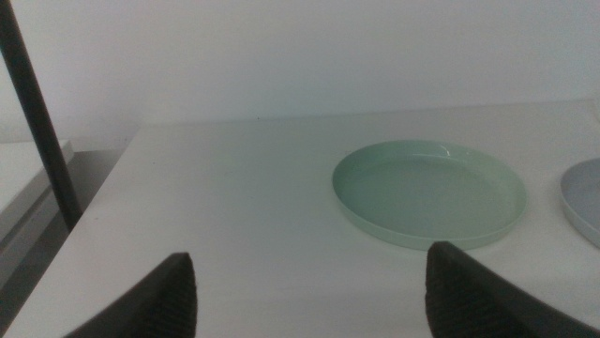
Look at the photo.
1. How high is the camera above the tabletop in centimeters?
24.1
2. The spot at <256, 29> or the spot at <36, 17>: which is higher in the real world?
spot at <36, 17>
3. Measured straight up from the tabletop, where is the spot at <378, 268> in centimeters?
0.0
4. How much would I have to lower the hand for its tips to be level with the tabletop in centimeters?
15.8
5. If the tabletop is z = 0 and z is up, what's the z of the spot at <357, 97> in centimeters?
2.7
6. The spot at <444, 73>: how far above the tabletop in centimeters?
5.4
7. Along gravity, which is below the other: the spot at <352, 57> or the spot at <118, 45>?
spot at <352, 57>
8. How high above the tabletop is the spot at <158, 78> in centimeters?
7.1
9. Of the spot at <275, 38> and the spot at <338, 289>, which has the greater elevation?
spot at <275, 38>
